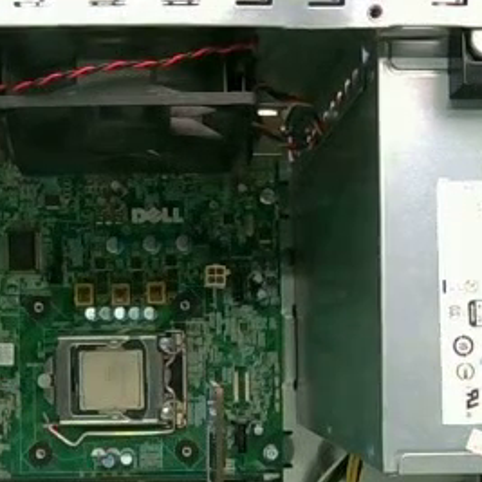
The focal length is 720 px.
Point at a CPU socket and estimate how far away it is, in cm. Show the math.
Pixel: (114, 381)
Endpoints: (53, 380), (185, 380)
Apparent span = 185 - 53 = 132 px
Actual span: about 6.7 cm
Depth = focal length * actual span / apparent span = 720 * 6.7 / 132 = 36.5 cm
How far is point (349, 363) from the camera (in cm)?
27.1
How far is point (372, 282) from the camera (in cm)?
23.7
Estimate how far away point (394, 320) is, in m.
0.229
